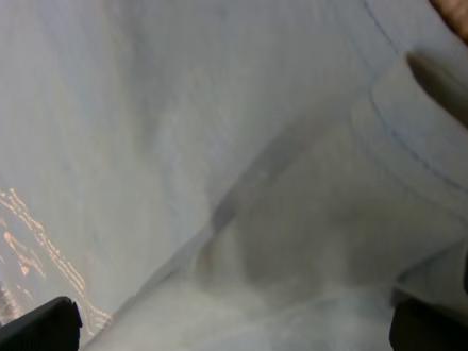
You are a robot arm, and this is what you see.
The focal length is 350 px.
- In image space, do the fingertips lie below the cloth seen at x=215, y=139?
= yes
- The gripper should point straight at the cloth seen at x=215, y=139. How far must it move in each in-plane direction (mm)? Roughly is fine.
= left: 7, up: 37
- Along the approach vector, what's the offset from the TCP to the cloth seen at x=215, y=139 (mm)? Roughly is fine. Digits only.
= 44
